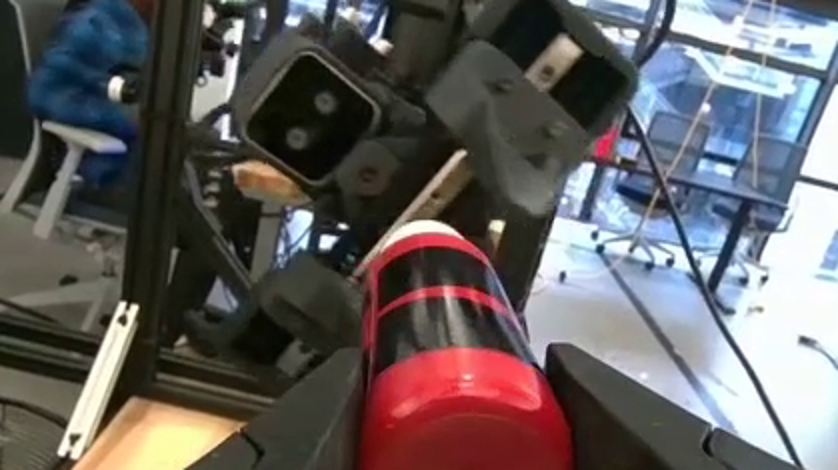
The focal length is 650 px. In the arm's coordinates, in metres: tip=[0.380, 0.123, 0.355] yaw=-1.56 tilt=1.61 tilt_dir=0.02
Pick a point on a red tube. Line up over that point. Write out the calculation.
Red tube: pixel (465, 467)
Where the gripper would land: (470, 381)
Gap right in the picture ~ -0.002 m
Gap up in the picture ~ -0.023 m
Picture right, in the arm's axes = (cos(yaw), sin(yaw)) = (cos(-1.56), sin(-1.56)) = (0.011, -1.000)
Picture up, in the arm's axes = (-sin(yaw), cos(yaw)) = (1.000, 0.011)
Move = gap right * picture right + gap up * picture up = -0.002 * (0.011, -1.000) + (-0.023) * (1.000, 0.011) = (-0.023, 0.002) m
Goal = tip + move = (0.380, 0.123) + (-0.023, 0.002) = (0.357, 0.125) m
Distance to move = sqrt((-0.023)**2 + 0.002**2) = 0.023 m
Already lined up (within 0.02 m)? 0.023 >= 0.02, so no
